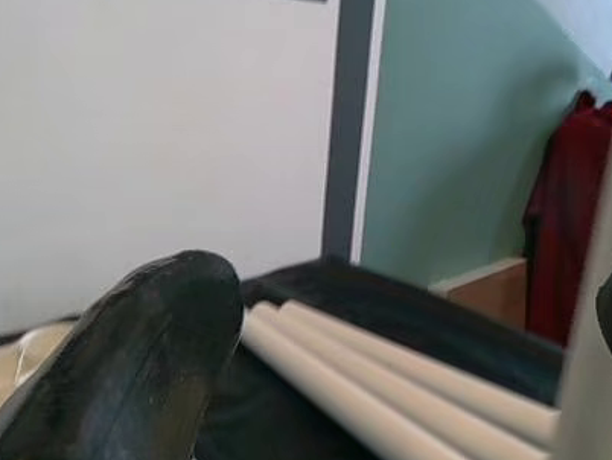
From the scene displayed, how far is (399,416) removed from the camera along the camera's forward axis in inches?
17.21

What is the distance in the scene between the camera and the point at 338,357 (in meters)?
0.532

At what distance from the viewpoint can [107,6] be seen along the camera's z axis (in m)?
0.650

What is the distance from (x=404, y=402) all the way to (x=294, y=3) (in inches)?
22.04

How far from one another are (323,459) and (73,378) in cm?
39.3

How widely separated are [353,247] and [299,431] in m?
0.553

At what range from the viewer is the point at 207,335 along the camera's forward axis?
0.088m

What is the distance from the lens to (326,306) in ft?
2.323

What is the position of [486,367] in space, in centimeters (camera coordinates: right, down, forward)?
(16.8, 12.8, 55.2)

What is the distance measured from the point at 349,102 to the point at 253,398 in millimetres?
540

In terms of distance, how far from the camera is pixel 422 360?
1.741ft

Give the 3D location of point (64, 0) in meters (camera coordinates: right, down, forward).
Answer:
(-0.229, -0.220, 0.622)

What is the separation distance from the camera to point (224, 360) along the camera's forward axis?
0.097 metres

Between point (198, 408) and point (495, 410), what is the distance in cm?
41.9

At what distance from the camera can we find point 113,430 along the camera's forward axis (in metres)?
0.063

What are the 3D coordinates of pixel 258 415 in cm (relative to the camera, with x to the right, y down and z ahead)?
(-3.6, 14.4, 47.9)

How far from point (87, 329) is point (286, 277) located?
729 mm

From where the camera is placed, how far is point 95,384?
0.211 ft
